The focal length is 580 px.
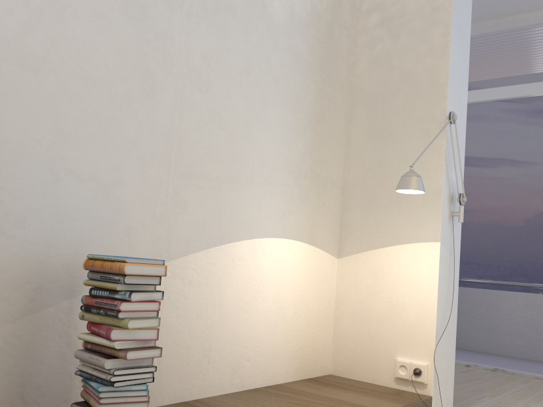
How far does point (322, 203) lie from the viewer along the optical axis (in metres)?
3.85

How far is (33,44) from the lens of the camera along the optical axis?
7.24 ft

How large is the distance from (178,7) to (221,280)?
140cm

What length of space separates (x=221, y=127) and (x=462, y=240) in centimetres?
791

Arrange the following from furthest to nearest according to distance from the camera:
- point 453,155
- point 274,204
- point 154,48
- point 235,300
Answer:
point 453,155 → point 274,204 → point 235,300 → point 154,48

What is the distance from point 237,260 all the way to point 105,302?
1189 mm

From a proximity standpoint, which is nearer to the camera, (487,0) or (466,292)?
(487,0)

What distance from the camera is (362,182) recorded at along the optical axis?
397 centimetres

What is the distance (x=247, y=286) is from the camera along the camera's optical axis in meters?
3.23

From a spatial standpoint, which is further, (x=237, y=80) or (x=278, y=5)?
(x=278, y=5)

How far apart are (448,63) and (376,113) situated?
1.82 feet

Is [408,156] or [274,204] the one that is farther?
[408,156]

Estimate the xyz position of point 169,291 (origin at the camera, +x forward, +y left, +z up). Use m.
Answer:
(2.76, 0.49, -0.42)

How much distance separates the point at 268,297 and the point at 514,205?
8.00 meters

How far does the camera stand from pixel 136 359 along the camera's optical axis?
6.59 feet

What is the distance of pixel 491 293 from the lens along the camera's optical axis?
696 cm

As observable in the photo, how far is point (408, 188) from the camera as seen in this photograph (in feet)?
9.94

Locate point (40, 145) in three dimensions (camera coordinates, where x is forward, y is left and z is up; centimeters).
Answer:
(223, 90, 23)

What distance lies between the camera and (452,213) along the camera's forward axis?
12.2 ft

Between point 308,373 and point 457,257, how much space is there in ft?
4.01

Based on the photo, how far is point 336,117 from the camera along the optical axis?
3.99 metres

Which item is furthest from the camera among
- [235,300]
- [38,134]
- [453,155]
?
[453,155]

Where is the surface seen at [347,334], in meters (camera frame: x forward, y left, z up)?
(3.88, -0.51, -0.87)
